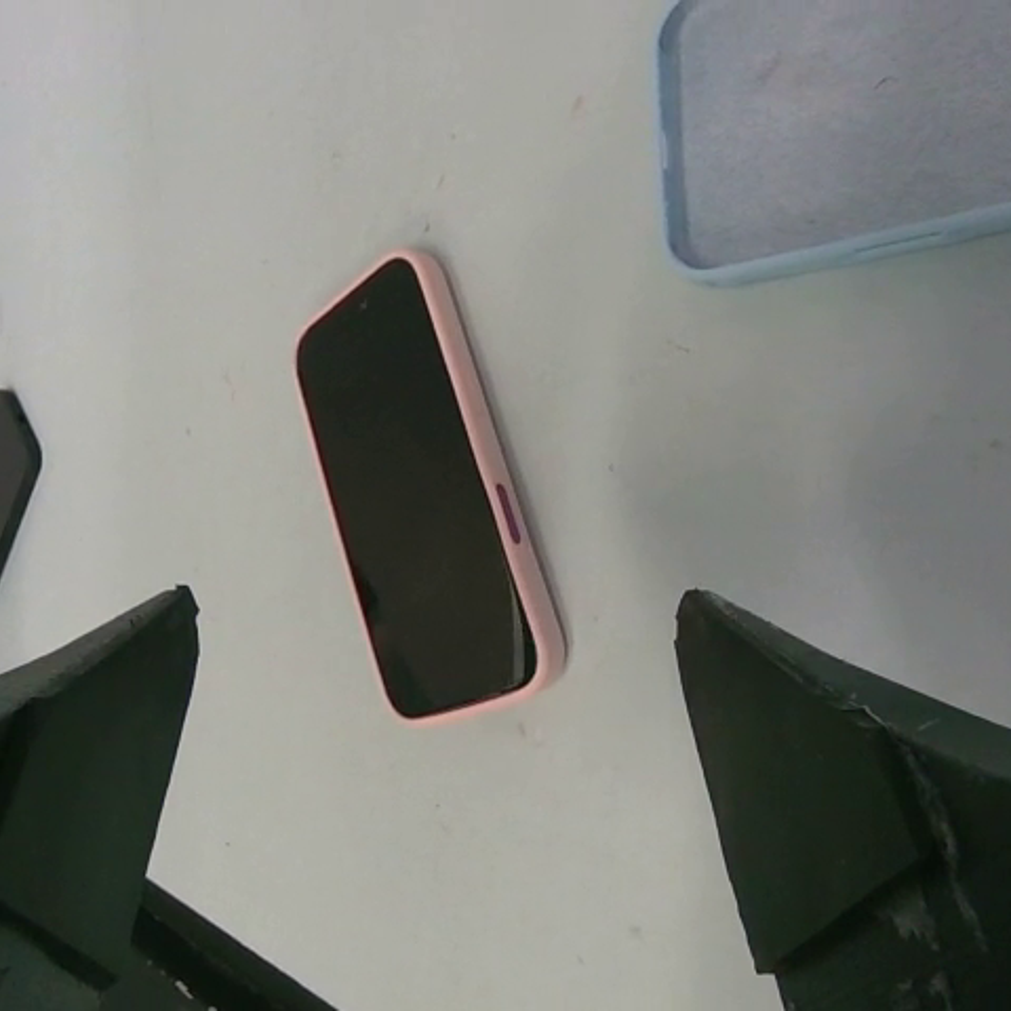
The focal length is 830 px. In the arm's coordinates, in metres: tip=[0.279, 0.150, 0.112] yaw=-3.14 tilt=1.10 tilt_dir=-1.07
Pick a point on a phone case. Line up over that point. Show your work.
Phone case: at (533, 595)
Where the gripper would land: (684, 576)
Gap right in the picture ≈ -0.044 m
Gap up in the picture ≈ -0.007 m
Picture right, in the arm's axes = (cos(yaw), sin(yaw)) = (cos(-3.14), sin(-3.14)) = (-1.000, -0.002)
Picture up, in the arm's axes = (-sin(yaw), cos(yaw)) = (0.002, -1.000)
Move = gap right × picture right + gap up × picture up = -0.044 × (-1.000, -0.002) + (-0.007) × (0.002, -1.000) = (0.044, 0.007) m
Goal = tip + move = (0.279, 0.150) + (0.044, 0.007) = (0.323, 0.157) m
Length of the move = √(0.044² + 0.007²) = 0.045 m
Lined up before moving (within 0.02 m)? 0.045 ≥ 0.02, so no
